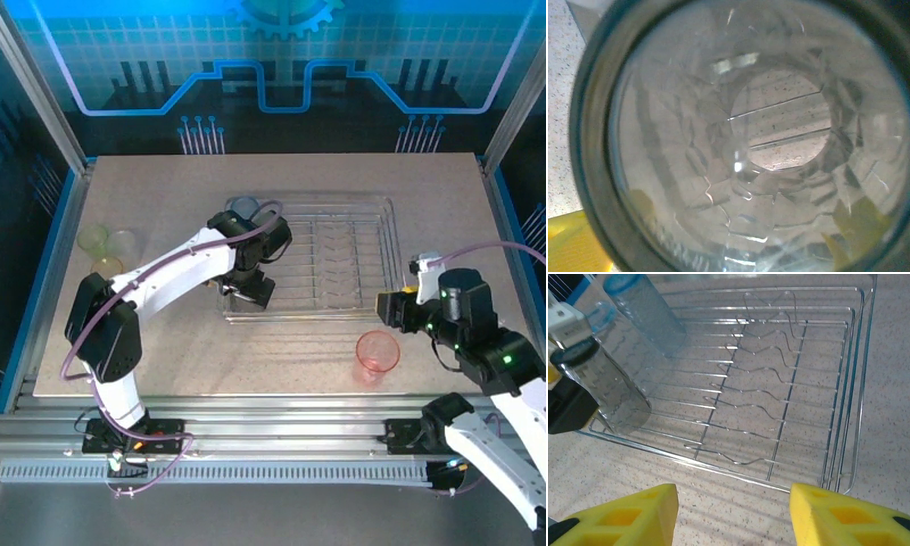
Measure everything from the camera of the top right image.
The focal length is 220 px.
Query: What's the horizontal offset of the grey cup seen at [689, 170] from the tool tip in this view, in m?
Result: Should be 0.042 m to the left.
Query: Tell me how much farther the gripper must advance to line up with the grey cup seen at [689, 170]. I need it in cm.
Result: Approx. 11.1 cm.
